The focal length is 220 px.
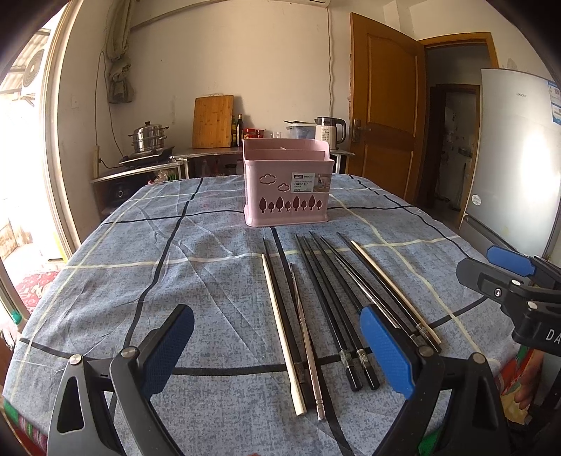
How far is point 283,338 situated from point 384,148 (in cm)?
174.7

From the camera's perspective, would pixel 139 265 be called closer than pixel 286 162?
Yes

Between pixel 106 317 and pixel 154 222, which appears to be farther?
pixel 154 222

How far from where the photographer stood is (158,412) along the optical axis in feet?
0.330

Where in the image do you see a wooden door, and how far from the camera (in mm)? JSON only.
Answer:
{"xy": [385, 105], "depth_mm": 1250}

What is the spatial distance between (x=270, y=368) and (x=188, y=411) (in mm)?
72

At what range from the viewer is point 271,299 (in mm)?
211

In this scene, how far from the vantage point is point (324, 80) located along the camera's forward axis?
4.629 feet

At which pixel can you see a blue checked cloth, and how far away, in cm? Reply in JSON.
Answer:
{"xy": [175, 266], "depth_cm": 25.3}

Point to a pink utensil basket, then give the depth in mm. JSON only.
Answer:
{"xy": [288, 187], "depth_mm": 339}

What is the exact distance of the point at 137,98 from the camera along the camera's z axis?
1.186 metres

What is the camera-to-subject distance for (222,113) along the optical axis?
1399 mm

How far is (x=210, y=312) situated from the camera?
0.640 feet

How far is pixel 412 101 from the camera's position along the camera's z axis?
4.067 feet

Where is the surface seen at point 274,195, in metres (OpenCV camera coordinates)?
(-0.006, -0.080, 0.342)

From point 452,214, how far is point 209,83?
3699 mm

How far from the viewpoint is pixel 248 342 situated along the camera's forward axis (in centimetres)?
16.7

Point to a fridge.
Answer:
[515,150]

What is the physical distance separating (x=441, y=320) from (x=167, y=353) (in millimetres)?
248

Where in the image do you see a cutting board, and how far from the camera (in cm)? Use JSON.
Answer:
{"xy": [212, 121], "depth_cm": 141.4}

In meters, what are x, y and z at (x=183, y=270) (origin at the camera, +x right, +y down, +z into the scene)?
(-0.115, 0.031, 0.244)

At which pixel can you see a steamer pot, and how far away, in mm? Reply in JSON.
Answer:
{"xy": [149, 139], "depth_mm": 1151}

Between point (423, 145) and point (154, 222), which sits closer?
point (154, 222)
